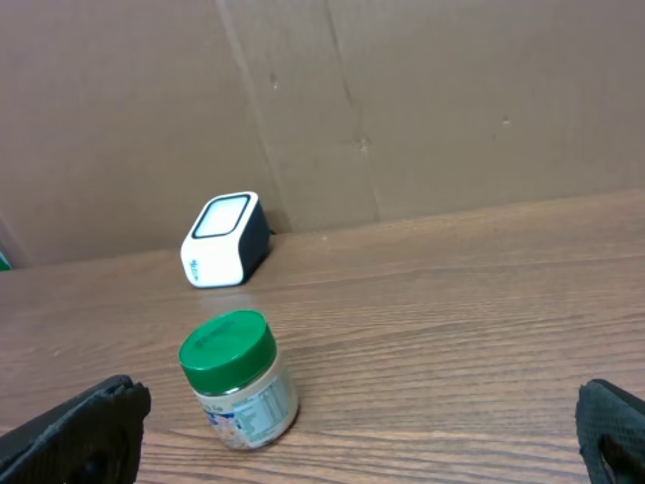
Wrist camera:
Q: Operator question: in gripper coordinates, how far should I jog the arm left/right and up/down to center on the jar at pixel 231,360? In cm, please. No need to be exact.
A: Left: 9 cm, down: 12 cm.
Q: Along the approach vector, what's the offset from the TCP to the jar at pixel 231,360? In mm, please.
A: Roughly 158 mm.
